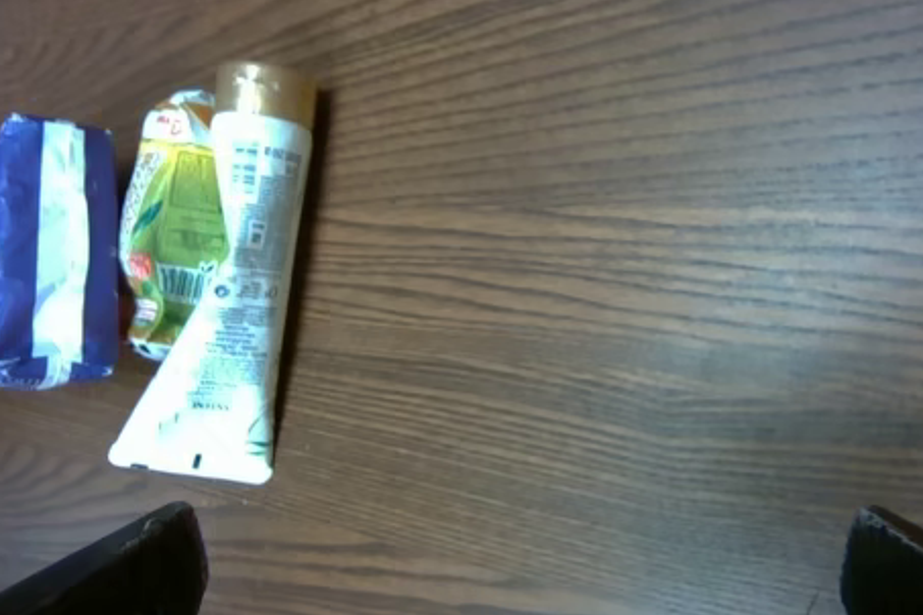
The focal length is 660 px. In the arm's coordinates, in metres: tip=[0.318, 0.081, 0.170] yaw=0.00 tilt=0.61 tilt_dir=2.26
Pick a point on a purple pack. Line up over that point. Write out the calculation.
Purple pack: pixel (39, 269)
Going straight down, the gripper lands at: (708, 399)
Offset right in the picture: about -0.306 m
Offset up in the picture: about 0.054 m
Picture right, in the arm's axes = (cos(yaw), sin(yaw)) = (cos(0.00), sin(0.00)) = (1.000, 0.000)
Picture up, in the arm's axes = (-sin(yaw), cos(yaw)) = (0.000, 1.000)
Move = offset right * picture right + offset up * picture up = -0.306 * (1.000, 0.000) + 0.054 * (0.000, 1.000) = (-0.306, 0.054) m
Goal = tip + move = (0.318, 0.081) + (-0.306, 0.054) = (0.012, 0.135) m
Length of the move = sqrt((-0.306)^2 + 0.054^2) = 0.311 m
Lined up before the move (within 0.02 m)? 0.311 >= 0.02, so no
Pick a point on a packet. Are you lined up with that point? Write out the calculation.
Packet: pixel (170, 231)
Going straight down, the gripper lands at: (708, 399)
Offset right in the picture: about -0.265 m
Offset up in the picture: about 0.075 m
Picture right, in the arm's axes = (cos(yaw), sin(yaw)) = (cos(0.00), sin(0.00)) = (1.000, 0.000)
Picture up, in the arm's axes = (-sin(yaw), cos(yaw)) = (0.000, 1.000)
Move = offset right * picture right + offset up * picture up = -0.265 * (1.000, 0.000) + 0.075 * (0.000, 1.000) = (-0.265, 0.075) m
Goal = tip + move = (0.318, 0.081) + (-0.265, 0.075) = (0.053, 0.156) m
Length of the move = sqrt((-0.265)^2 + 0.075^2) = 0.275 m
Lined up (within 0.02 m)? 0.275 >= 0.02, so no
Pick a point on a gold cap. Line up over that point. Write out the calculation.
Gold cap: pixel (261, 88)
Going straight down, the gripper lands at: (708, 399)
Offset right in the picture: about -0.199 m
Offset up in the picture: about 0.140 m
Picture right, in the arm's axes = (cos(yaw), sin(yaw)) = (cos(0.00), sin(0.00)) = (1.000, 0.000)
Picture up, in the arm's axes = (-sin(yaw), cos(yaw)) = (0.000, 1.000)
Move = offset right * picture right + offset up * picture up = -0.199 * (1.000, 0.000) + 0.140 * (0.000, 1.000) = (-0.199, 0.140) m
Goal = tip + move = (0.318, 0.081) + (-0.199, 0.140) = (0.119, 0.221) m
Length of the move = sqrt((-0.199)^2 + 0.140^2) = 0.243 m
Lined up before the move (within 0.02 m)? 0.243 >= 0.02, so no
